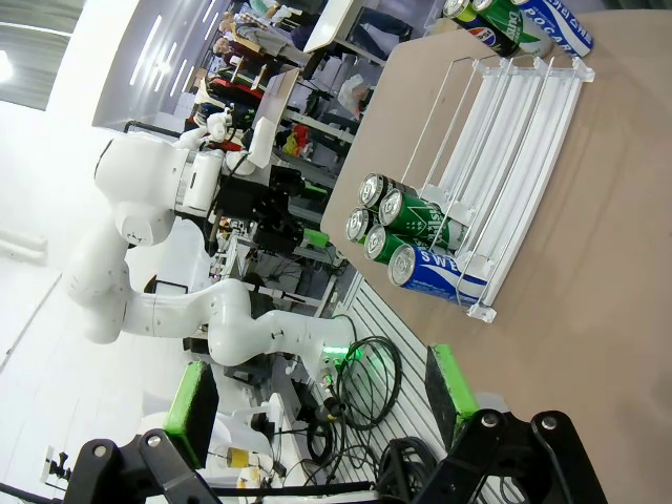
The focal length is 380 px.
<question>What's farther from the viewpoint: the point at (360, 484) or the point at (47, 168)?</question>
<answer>The point at (47, 168)</answer>
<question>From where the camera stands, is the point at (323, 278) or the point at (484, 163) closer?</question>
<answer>The point at (484, 163)</answer>
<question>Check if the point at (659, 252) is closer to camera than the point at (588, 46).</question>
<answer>Yes</answer>
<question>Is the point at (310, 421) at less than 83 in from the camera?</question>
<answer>Yes</answer>
